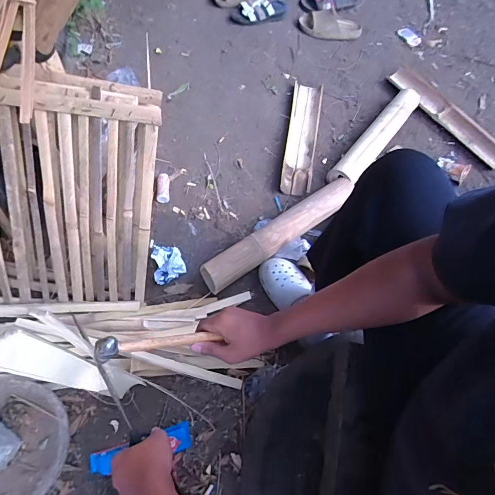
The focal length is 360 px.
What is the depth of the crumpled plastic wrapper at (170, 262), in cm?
96.7
